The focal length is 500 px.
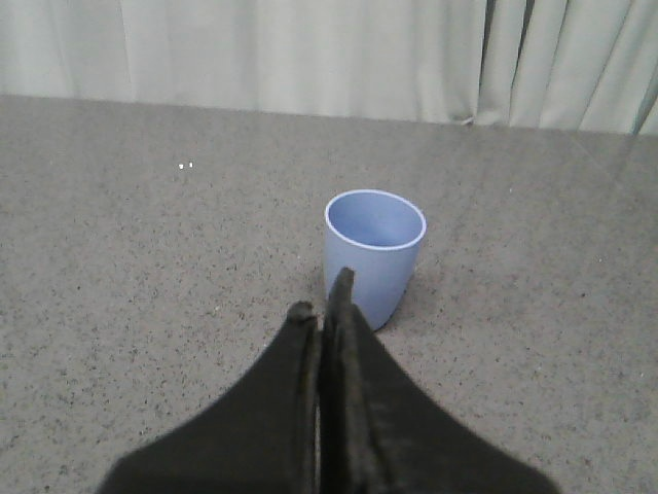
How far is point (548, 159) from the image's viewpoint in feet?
2.399

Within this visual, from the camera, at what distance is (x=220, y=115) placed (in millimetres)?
749

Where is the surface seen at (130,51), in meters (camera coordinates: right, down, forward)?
(-0.279, -0.240, 0.709)

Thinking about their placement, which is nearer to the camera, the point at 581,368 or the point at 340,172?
the point at 581,368

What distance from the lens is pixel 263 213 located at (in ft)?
1.833

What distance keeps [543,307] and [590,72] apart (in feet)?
1.529

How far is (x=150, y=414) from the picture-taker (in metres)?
0.353

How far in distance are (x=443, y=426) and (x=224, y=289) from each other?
1.318 feet

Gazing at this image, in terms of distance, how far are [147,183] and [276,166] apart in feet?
0.512

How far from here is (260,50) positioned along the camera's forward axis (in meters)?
0.719

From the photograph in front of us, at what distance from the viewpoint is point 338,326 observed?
10.5 centimetres

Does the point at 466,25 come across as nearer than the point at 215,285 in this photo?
No

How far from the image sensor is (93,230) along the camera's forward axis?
51.0cm

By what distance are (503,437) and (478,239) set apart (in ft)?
0.788

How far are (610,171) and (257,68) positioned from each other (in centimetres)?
52.2

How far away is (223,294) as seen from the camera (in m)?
0.452

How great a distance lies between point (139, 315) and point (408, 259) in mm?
229

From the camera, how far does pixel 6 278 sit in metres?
0.445

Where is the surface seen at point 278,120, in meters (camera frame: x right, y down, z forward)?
(-0.078, -0.154, 0.755)

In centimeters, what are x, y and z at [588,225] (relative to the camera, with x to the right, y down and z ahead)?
(30.4, 0.2, 59.6)

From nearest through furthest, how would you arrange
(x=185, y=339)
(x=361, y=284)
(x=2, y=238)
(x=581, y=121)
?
1. (x=361, y=284)
2. (x=185, y=339)
3. (x=2, y=238)
4. (x=581, y=121)

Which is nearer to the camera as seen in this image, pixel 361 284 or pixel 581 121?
pixel 361 284

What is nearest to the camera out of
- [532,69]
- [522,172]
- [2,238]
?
[2,238]
